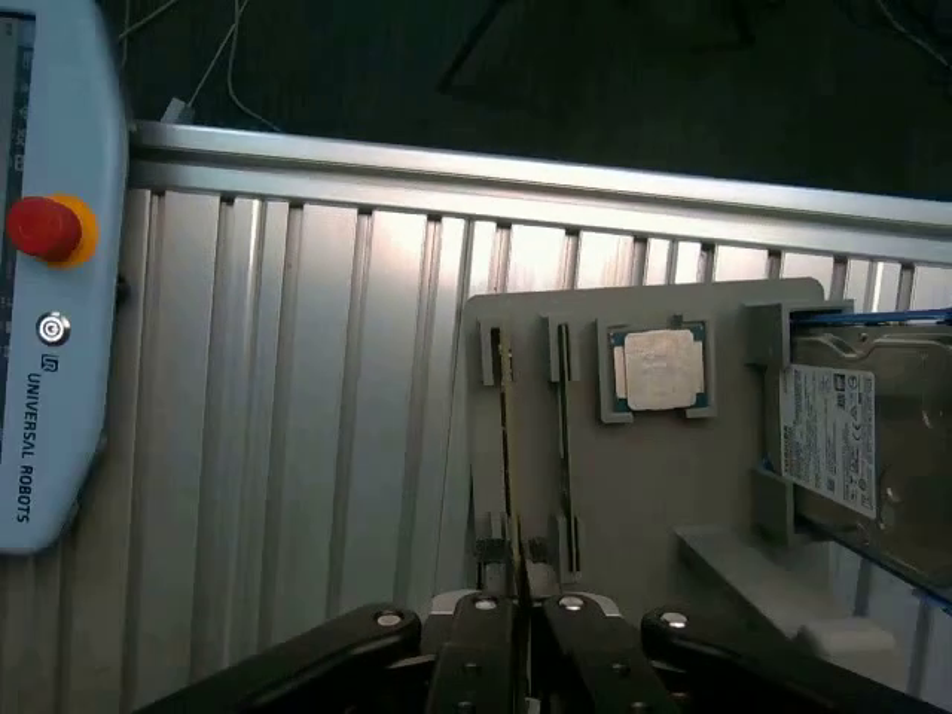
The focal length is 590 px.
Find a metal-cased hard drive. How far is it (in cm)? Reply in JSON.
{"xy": [870, 432], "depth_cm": 24.3}
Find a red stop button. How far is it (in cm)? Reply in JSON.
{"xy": [43, 226], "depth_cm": 27.6}
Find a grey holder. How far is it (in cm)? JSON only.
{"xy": [640, 493], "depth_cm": 33.8}
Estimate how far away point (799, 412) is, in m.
0.295
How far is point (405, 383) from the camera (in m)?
0.340
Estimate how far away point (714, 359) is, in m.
0.323
